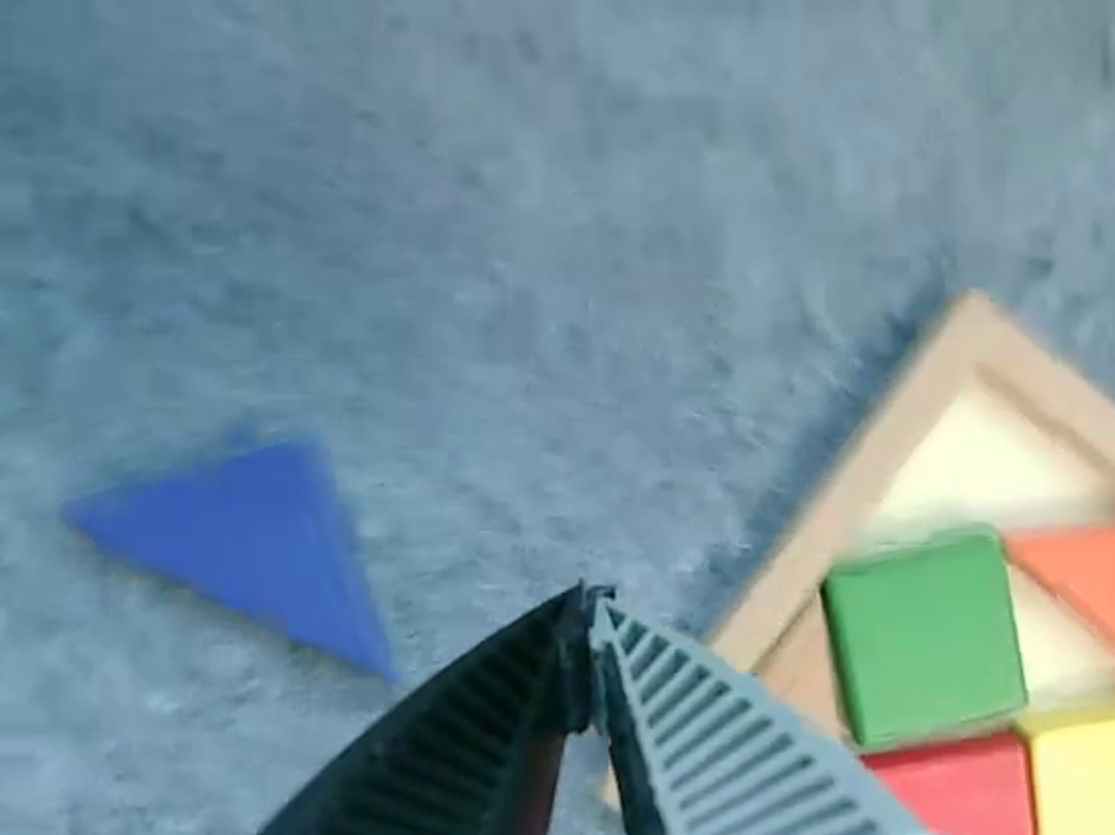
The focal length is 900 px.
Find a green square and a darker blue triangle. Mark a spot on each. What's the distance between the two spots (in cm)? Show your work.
Green square: at (923, 631), depth ~ 17.6 cm
Darker blue triangle: at (241, 541), depth ~ 16.7 cm
Difference across the image ~ 13.0 cm
Depth difference = 17.6 - 16.7 = 0.9 cm
Total distance = sqrt(difference across the image**2 + depth difference**2) = sqrt(13.0**2 + 0.9**2) = 13.0 cm
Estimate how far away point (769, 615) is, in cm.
17.5
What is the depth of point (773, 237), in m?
0.176
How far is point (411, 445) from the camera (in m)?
0.176
